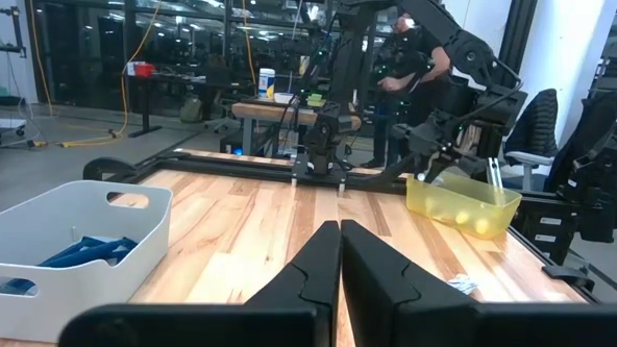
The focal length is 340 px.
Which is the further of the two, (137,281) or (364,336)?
(137,281)

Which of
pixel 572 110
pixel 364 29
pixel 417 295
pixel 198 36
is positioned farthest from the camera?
pixel 198 36

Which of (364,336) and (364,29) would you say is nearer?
(364,336)

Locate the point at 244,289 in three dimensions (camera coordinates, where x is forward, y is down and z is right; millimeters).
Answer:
(396, 136, -75)

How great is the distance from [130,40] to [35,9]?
111.0cm

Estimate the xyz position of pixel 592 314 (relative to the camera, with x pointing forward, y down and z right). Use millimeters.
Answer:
(35, 15, 30)

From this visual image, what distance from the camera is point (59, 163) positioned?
9.533ft

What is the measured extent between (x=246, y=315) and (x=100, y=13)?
5019mm

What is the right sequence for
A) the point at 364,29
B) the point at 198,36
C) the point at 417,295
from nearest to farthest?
the point at 417,295
the point at 364,29
the point at 198,36

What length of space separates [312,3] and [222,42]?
3.704 feet

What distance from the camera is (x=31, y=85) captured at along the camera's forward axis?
13.309ft

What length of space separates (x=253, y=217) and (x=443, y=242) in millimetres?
328

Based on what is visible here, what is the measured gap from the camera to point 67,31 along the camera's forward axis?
13.207ft

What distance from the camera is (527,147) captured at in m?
2.17

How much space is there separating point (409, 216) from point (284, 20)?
3.72 m

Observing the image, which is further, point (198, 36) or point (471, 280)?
point (198, 36)

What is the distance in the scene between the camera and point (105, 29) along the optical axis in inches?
158.35

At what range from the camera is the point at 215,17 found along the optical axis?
390.8 cm

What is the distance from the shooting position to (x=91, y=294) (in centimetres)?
28.7

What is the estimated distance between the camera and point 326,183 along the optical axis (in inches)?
30.14

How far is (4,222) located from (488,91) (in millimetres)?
681

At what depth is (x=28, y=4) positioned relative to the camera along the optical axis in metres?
3.86

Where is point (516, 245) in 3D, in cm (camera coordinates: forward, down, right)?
(59.2, 12.8, 37.0)
